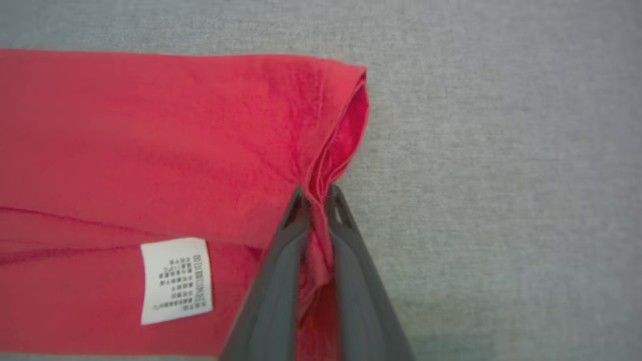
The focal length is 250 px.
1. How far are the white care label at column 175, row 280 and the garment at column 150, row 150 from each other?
The actual distance between the white care label at column 175, row 280 and the garment at column 150, row 150 is close to 5.8 cm.
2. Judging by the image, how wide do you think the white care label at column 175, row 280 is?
The real-world width of the white care label at column 175, row 280 is close to 2.8 cm.
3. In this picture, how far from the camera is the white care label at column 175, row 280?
From the lens, the white care label at column 175, row 280 is about 10.2 cm away.
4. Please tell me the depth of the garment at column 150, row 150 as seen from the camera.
From the lens, the garment at column 150, row 150 is about 11.0 cm away.
